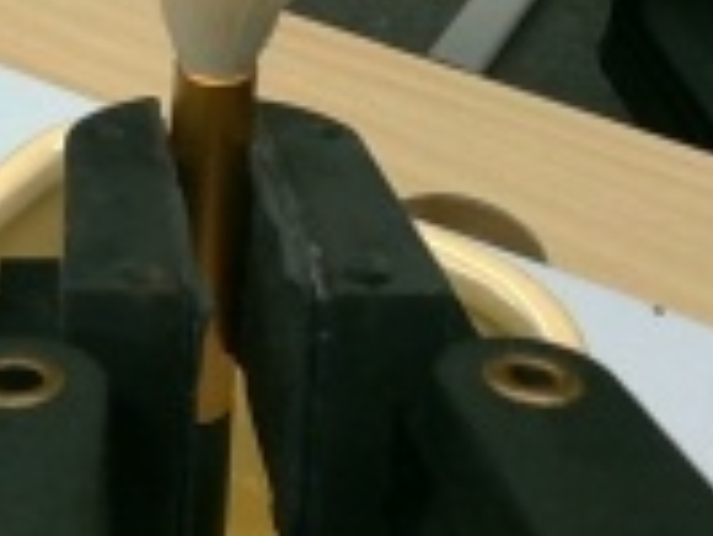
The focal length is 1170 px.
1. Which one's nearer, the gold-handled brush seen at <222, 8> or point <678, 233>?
gold-handled brush seen at <222, 8>
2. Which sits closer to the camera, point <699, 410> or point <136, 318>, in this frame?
point <136, 318>
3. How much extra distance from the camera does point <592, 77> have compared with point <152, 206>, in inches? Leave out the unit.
54.3
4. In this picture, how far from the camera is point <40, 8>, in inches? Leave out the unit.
15.7
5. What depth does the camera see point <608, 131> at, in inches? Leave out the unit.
15.5
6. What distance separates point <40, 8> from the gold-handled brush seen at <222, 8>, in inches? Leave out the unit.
13.1
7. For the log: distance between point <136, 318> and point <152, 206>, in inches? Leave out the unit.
0.6
